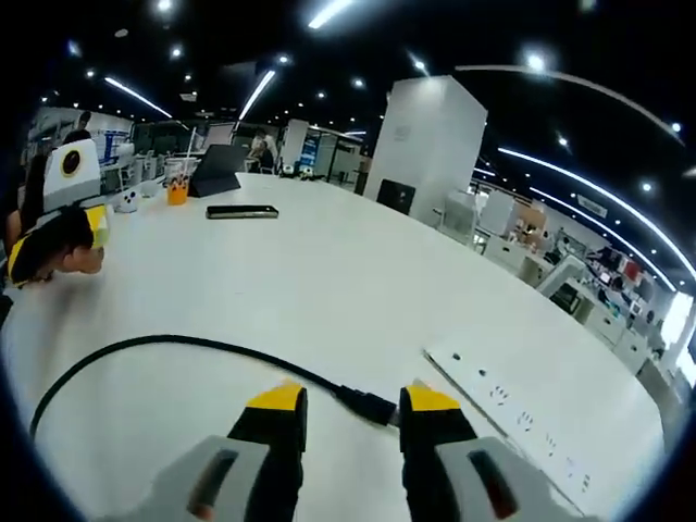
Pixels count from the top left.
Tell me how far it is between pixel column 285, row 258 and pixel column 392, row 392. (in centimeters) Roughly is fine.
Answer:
24
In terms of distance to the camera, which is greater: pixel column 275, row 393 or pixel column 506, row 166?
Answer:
pixel column 506, row 166
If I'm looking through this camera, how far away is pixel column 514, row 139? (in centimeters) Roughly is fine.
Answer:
283
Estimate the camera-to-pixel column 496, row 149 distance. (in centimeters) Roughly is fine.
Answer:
353
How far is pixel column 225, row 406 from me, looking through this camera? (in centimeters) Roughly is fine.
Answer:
12
